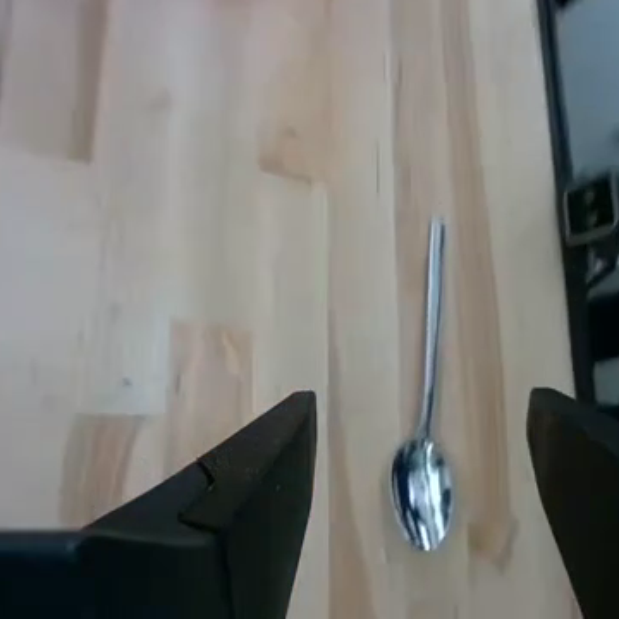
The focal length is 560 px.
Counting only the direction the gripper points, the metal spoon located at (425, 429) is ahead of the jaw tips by 19.5 centimetres.
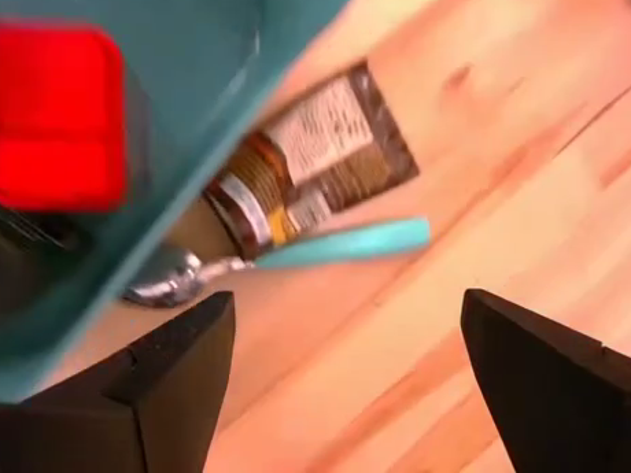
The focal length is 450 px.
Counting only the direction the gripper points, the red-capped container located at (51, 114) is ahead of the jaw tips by 6.4 centimetres.
